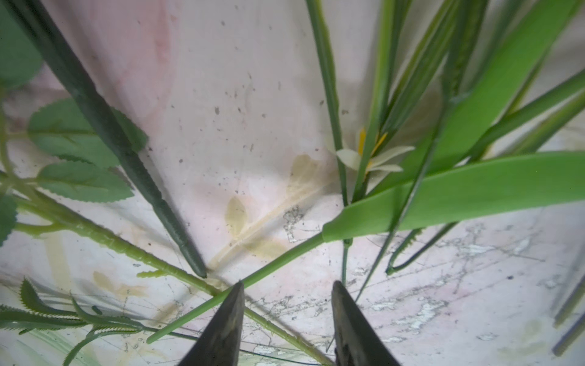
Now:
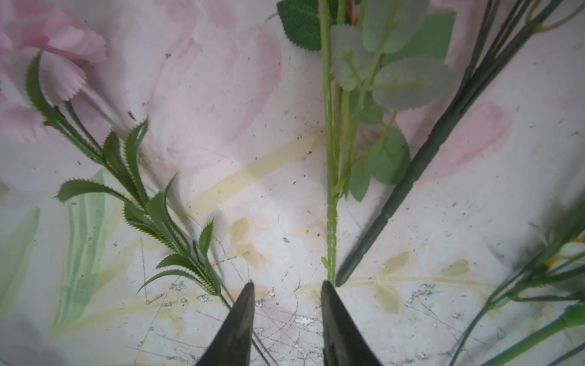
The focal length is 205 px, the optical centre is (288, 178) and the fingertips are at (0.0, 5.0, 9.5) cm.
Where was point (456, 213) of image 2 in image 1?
[231, 118]
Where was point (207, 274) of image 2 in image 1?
[125, 320]
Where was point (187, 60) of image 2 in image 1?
out of view
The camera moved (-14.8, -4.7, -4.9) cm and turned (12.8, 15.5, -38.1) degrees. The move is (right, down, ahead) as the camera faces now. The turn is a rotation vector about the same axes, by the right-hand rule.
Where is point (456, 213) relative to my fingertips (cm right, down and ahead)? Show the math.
Match in image 1: (231, 118)
Lens distortion: small
With the camera's turn undone = (231, 118) rotated by (-12.8, -15.5, 38.1) degrees = (213, 119)
Shift in x = 213 - 456 = -243 px
Pixels from centre = 213 - 288 = -75 px
Depth = (focal length × move right - pixels from centre × move ahead) / shift = (205 × (-14.8) - (-75) × (-4.9)) / (-243) = (-3034 - 367.5) / (-243) = -3401.5 / (-243) = 14.0 cm
Right of the camera ≈ 11.5 cm
Down from the camera ≈ 2.2 cm
Offset = (right, down, depth) - fingertips = (11.5, 2.2, 14.0) - (0.0, 5.0, 9.5) = (11.5, -2.8, 4.5) cm
Would the fingertips close on that exact spot? no
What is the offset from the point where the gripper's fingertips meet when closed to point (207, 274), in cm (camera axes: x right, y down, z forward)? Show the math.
Match in image 1: (125, 320)
Lens distortion: small
With the camera's turn undone = (125, 320) rotated by (-12.8, -15.5, 38.1) degrees = (-160, 227)
Shift in x = -160 - 207 = -367 px
Pixels from centre = -160 - 288 = -448 px
Depth = (focal length × move right - pixels from centre × move ahead) / shift = (205 × (-14.8) - (-448) × (-4.9)) / (-367) = (-3034 - 2195.2) / (-367) = -5229.2 / (-367) = 14.2 cm
Right of the camera ≈ -5.6 cm
Down from the camera ≈ 6.3 cm
Offset = (right, down, depth) - fingertips = (-5.6, 6.3, 14.2) - (0.0, 5.0, 9.5) = (-5.6, 1.3, 4.7) cm
Would the fingertips close on that exact spot? no
